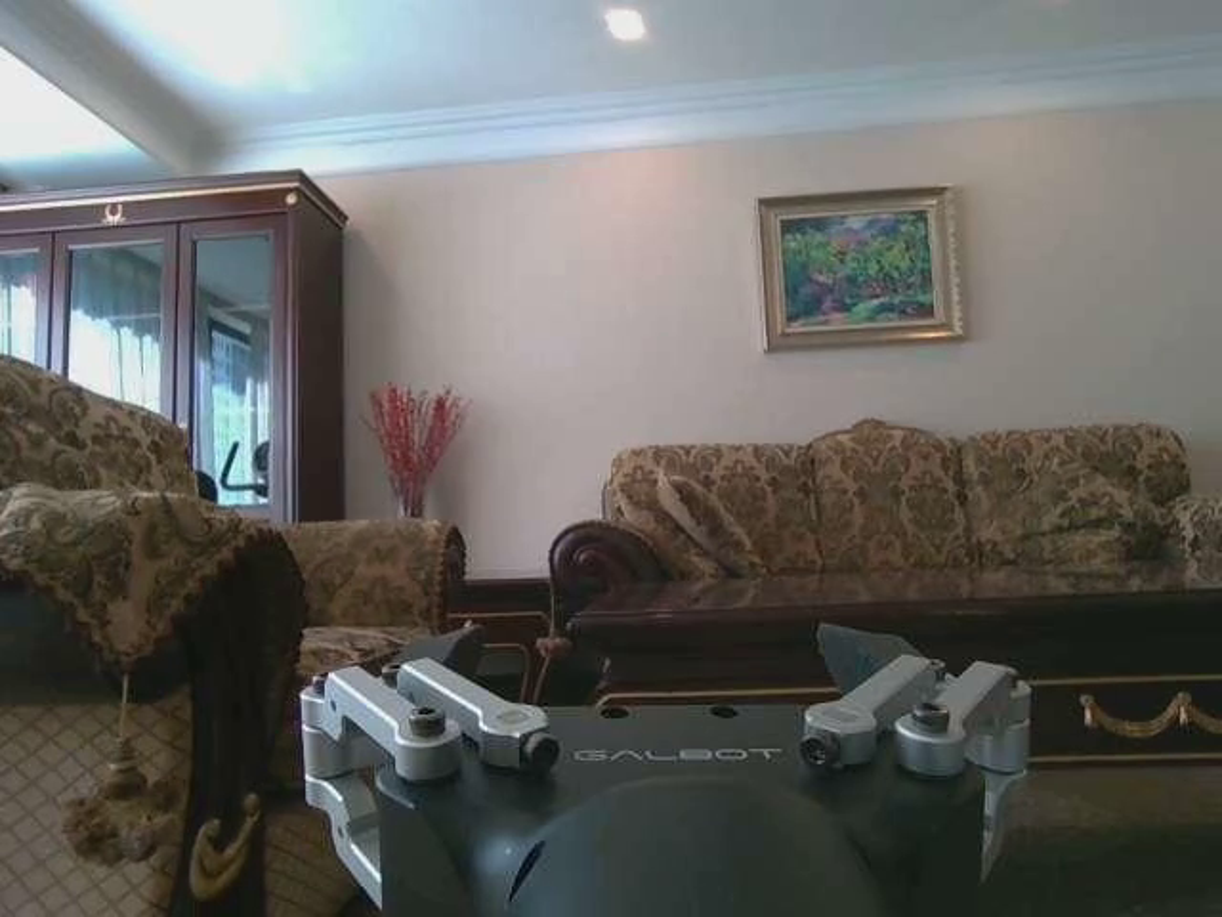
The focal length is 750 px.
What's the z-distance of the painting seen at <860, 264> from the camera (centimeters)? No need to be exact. Roughly 293 cm.
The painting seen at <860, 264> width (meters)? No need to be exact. Roughly 0.75 m.
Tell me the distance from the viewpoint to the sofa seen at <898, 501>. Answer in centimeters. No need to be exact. Roughly 254 cm.
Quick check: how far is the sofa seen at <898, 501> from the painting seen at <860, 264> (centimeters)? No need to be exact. Roughly 99 cm.
